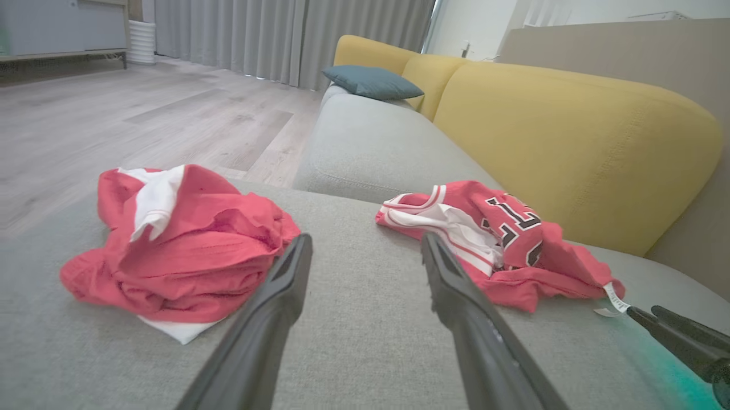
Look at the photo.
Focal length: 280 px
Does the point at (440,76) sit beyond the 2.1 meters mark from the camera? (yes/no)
No.
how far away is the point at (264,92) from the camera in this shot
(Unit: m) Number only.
2.698
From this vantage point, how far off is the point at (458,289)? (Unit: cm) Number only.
7.5
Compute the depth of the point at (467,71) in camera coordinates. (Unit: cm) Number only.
130.9
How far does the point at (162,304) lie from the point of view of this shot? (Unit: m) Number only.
0.194
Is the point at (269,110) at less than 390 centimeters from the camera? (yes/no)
Yes.
